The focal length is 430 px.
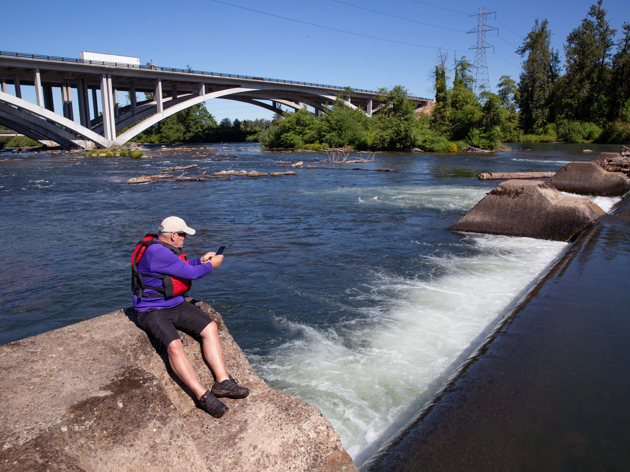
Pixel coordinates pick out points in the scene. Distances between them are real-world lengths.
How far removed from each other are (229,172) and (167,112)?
115ft

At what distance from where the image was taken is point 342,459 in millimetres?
2842

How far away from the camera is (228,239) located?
10514 mm

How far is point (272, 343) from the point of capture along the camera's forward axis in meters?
5.40

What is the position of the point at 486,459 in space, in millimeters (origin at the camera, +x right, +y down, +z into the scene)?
(1120, 1457, 2820)

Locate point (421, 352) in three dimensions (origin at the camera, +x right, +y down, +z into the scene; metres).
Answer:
(1.24, 1.37, 5.06)

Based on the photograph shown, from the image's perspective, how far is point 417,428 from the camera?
3202 millimetres

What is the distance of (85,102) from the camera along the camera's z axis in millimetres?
53421

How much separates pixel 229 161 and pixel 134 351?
3468 centimetres

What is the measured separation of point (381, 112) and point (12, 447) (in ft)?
193

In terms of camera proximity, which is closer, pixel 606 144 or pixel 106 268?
pixel 106 268

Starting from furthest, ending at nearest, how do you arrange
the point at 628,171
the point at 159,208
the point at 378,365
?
the point at 628,171 > the point at 159,208 > the point at 378,365

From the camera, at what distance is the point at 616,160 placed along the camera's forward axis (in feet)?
66.4

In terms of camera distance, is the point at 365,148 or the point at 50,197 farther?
the point at 365,148

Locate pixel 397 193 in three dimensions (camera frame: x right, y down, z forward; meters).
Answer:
(3.46, -1.81, 18.14)

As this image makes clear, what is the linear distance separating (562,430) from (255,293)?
15.6ft

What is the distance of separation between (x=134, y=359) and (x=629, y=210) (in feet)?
40.5

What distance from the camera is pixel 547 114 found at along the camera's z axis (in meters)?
69.8

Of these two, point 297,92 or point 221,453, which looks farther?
point 297,92

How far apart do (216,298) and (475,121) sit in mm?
47242

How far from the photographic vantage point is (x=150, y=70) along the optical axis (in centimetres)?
5210

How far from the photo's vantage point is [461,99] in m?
49.9

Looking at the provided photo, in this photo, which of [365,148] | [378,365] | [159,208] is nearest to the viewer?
[378,365]
